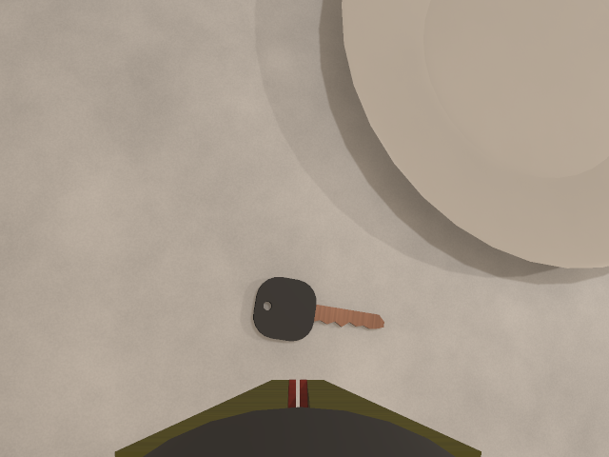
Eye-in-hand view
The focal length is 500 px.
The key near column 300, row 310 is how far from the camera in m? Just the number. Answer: 0.227
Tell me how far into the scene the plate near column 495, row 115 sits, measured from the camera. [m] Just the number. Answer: 0.269
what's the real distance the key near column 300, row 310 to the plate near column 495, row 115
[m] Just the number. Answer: 0.149
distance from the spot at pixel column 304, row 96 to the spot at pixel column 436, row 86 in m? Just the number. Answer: 0.071
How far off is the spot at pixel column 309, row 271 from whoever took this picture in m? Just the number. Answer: 0.234
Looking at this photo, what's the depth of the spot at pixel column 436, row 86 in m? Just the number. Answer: 0.264
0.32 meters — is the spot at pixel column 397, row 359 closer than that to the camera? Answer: yes
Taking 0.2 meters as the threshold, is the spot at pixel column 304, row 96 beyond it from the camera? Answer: yes
